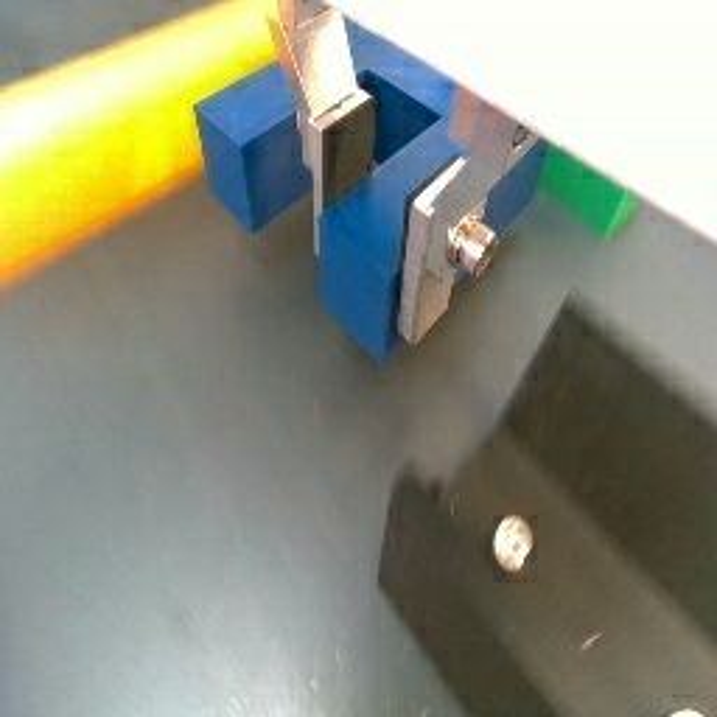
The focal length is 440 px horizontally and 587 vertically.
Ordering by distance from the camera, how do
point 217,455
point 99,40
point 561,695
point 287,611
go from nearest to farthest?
point 561,695
point 287,611
point 217,455
point 99,40

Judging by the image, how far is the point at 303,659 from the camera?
121mm

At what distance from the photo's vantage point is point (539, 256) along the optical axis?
201 mm

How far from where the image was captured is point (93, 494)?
0.467 ft

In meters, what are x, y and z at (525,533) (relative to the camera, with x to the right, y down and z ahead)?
(0.050, 0.037, 0.125)

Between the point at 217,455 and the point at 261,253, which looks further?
the point at 261,253

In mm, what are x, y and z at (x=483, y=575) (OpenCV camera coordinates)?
(26, 31, 85)

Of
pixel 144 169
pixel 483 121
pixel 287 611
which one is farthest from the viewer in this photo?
pixel 144 169

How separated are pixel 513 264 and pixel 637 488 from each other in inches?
3.71

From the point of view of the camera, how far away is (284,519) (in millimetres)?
140

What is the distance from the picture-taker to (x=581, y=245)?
20.5 centimetres

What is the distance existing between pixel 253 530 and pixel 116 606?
4.2 cm

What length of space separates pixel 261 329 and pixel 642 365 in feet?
0.431

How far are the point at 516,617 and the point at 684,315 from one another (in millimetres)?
161

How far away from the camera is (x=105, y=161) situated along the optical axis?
0.194 meters

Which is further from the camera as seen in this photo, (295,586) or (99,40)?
(99,40)

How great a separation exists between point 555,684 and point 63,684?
123mm

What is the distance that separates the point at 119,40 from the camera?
0.264 metres

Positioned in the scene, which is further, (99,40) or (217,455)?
(99,40)

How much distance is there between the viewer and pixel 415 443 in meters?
0.154

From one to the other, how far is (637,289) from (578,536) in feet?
0.345

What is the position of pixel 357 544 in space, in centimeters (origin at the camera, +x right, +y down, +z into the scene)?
(0.2, 4.3, 13.6)

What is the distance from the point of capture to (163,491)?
0.470 feet
